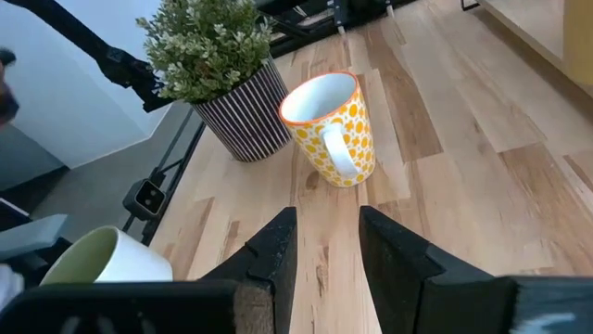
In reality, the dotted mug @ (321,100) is 8 centimetres wide.
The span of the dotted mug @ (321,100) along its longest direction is 13 centimetres.
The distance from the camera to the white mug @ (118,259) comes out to 29 centimetres.
